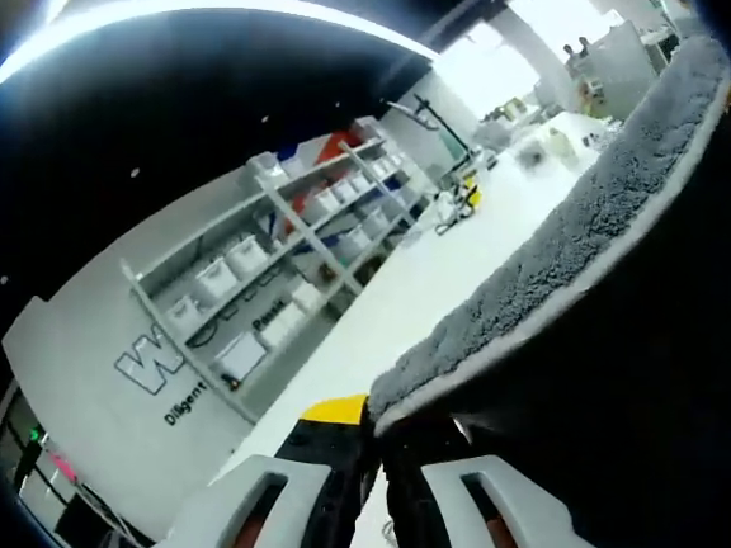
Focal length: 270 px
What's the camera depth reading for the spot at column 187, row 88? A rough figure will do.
~144 cm
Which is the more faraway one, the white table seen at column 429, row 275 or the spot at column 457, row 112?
the spot at column 457, row 112
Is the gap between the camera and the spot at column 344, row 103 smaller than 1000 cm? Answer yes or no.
yes
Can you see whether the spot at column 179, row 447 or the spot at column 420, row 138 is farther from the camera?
the spot at column 420, row 138
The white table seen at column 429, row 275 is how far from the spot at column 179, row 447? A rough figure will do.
~244 cm
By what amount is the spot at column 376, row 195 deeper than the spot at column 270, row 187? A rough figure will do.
~189 cm
